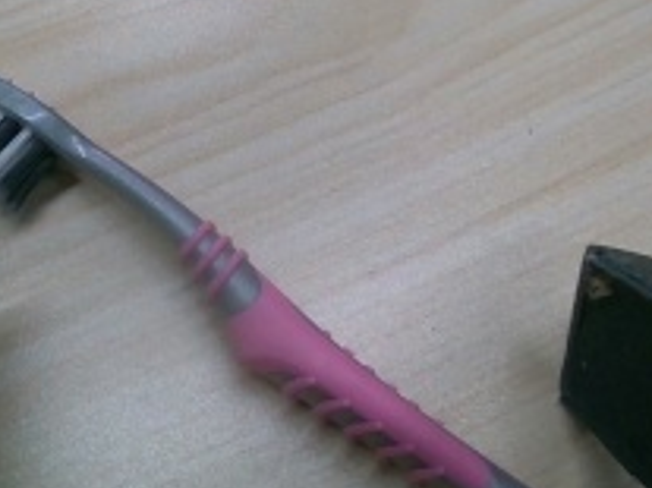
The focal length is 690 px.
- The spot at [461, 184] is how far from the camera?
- 0.124 meters
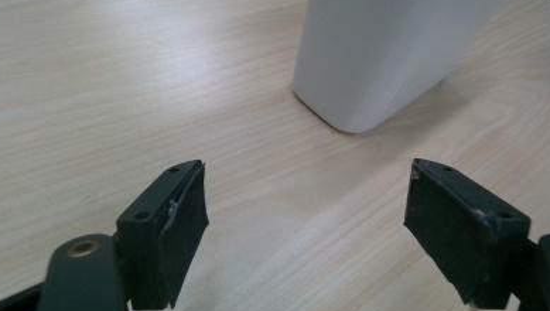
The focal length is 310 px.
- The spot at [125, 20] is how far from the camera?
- 0.247 meters
